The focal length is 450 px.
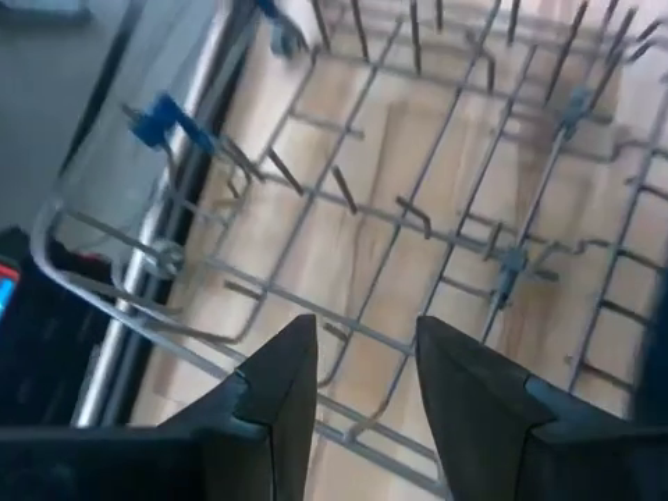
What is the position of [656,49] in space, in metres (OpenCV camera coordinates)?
(0.204, -0.128, 0.288)

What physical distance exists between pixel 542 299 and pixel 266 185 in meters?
0.199

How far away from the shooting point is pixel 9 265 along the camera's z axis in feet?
3.089

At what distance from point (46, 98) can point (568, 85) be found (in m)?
1.775

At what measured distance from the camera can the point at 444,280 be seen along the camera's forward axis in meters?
0.284

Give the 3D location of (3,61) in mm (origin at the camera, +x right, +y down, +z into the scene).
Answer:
(-1241, -708, 1662)

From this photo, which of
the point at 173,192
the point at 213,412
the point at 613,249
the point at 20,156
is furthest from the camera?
the point at 20,156

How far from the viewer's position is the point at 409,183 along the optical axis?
12.01 inches

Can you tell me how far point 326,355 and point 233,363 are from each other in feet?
0.215

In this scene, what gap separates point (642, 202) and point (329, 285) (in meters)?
0.197

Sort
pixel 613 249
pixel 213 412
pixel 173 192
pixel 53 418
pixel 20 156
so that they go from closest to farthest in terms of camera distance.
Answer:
pixel 213 412, pixel 613 249, pixel 173 192, pixel 53 418, pixel 20 156

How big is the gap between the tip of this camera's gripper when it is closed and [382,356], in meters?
0.181

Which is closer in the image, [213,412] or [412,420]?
[213,412]

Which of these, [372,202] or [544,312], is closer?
[544,312]

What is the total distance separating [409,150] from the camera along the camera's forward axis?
12.22 inches

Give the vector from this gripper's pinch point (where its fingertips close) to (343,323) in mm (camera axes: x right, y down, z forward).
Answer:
(-3, 27, 183)

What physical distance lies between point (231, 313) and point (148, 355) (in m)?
0.070

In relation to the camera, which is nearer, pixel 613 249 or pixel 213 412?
pixel 213 412

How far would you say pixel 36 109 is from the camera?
1.562 metres

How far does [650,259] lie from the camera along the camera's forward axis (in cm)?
26.0

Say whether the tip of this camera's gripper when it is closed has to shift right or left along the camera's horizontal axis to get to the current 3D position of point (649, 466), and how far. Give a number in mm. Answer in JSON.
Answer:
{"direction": "right", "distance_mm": 19}

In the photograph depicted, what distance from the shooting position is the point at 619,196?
272mm

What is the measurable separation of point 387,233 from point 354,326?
6.5 cm

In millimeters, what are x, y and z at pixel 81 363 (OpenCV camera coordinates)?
(-654, 294, 1145)

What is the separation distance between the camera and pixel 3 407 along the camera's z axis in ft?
3.168

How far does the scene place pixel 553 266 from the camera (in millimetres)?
271

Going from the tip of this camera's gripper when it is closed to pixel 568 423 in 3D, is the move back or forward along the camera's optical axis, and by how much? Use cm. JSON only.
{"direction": "back", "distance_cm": 5.1}
